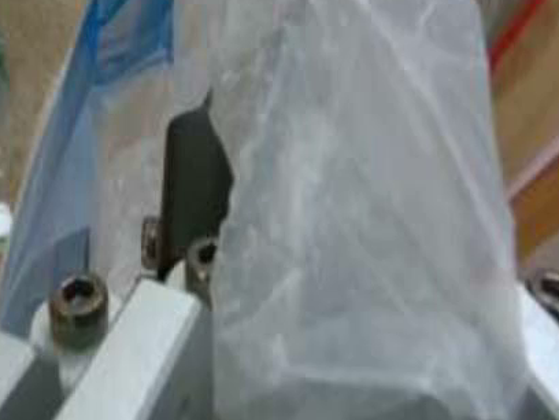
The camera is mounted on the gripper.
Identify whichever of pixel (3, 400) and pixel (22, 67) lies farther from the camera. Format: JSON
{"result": "pixel (22, 67)"}
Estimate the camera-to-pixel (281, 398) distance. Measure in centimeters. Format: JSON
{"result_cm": 8.3}
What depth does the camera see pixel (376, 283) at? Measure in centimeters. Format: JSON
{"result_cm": 8.5}
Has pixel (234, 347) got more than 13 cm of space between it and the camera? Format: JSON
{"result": false}
